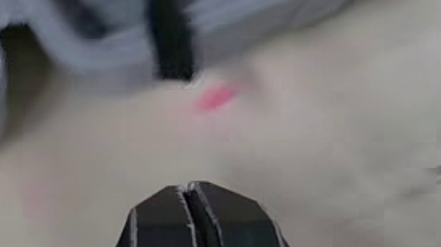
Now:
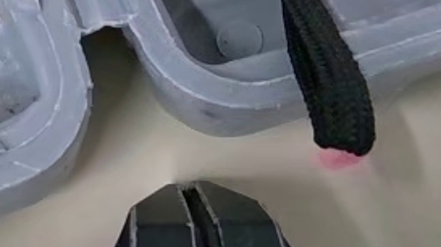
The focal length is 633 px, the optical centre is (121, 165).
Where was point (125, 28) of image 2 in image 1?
[28, 22]
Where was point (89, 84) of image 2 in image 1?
[3, 61]
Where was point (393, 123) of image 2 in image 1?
[246, 72]
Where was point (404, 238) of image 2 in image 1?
[262, 154]
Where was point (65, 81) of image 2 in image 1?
out of view
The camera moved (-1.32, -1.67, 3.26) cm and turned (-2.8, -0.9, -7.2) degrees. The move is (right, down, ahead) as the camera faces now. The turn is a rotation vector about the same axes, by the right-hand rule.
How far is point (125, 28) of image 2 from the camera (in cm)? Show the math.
In image 1: (28, 22)
Lens distortion: small
Without the rotation = (28, 22) rotated by (2.8, 0.9, 7.2) degrees = (58, -21)
Parallax in x = 58 - 125 = -67 px
Pixels from centre = 58 - 121 = -63 px
Depth = (focal length · move right - pixels from centre · move ahead) / parallax = (633 · (-1.32) - (-63) · 3.26) / (-67) = (-835.56 - (-205.38)) / (-67) = -630.18 / (-67) = 9.4 cm
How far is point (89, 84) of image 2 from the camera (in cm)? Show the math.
In image 1: (3, 61)
Lens distortion: small
Without the rotation = (3, 61) rotated by (2.8, 0.9, 7.2) degrees = (28, 16)
Parallax in y = 16 - 84 = -68 px
Pixels from centre = 16 - 165 = -149 px
Depth = (focal length · move down - pixels from centre · move ahead) / parallax = (633 · (-1.67) - (-149) · 3.26) / (-68) = (-1057.11 - (-485.74)) / (-68) = -571.37 / (-68) = 8.4 cm
